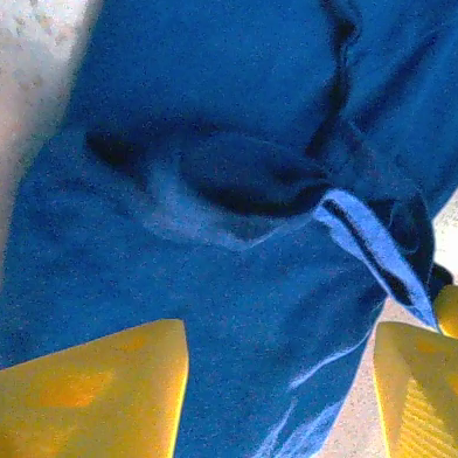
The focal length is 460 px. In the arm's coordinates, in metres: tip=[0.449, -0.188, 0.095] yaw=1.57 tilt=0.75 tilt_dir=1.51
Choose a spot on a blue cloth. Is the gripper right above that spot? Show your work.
Blue cloth: at (238, 61)
Where the gripper would land: (130, 212)
Offset right in the picture ≈ 0.048 m
Offset up in the picture ≈ 0.035 m
Picture right, in the arm's axes = (cos(yaw), sin(yaw)) = (cos(1.57), sin(1.57)) = (0.001, 1.000)
Picture up, in the arm's axes = (-sin(yaw), cos(yaw)) = (-1.000, 0.001)
Move = offset right × picture right + offset up × picture up = 0.048 × (0.001, 1.000) + 0.035 × (-1.000, 0.001) = (-0.035, 0.048) m
New position = tip + move = (0.449, -0.188) + (-0.035, 0.048) = (0.414, -0.140) m
Length of the move = √((-0.035)² + 0.048²) = 0.059 m
Lined up (within 0.02 m)? 0.059 ≥ 0.02, so no
